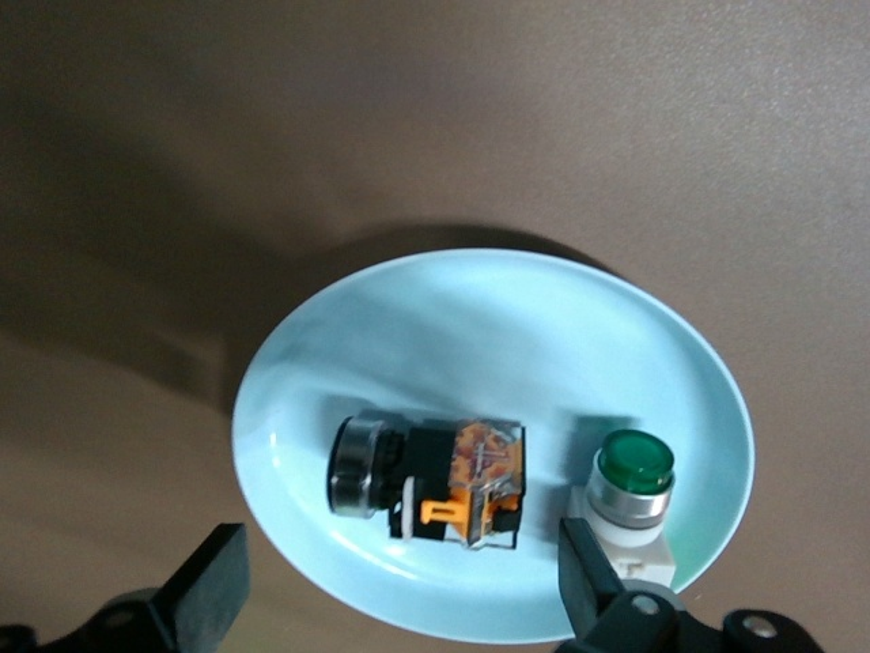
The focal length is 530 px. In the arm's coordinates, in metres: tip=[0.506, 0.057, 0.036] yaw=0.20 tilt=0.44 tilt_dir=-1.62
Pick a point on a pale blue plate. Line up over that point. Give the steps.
Pale blue plate: at (548, 343)
Going straight down, the gripper lands at: (411, 509)
Gap right in the image ≈ 0.043 m
Gap up in the image ≈ 0.045 m
Image right, in the arm's axes = (cos(yaw), sin(yaw)) = (cos(0.20), sin(0.20)) = (0.980, 0.199)
Image up, in the arm's axes = (-sin(yaw), cos(yaw)) = (-0.199, 0.980)
Move = gap right · image right + gap up · image up = 0.043 · (0.980, 0.199) + 0.045 · (-0.199, 0.980) = (0.033, 0.053) m
Target = tip + move = (0.506, 0.057) + (0.033, 0.053) = (0.539, 0.110) m
Distance to move = √(0.033² + 0.053²) = 0.062 m
Lined up before the move (within 0.02 m)? 0.062 ≥ 0.02, so no
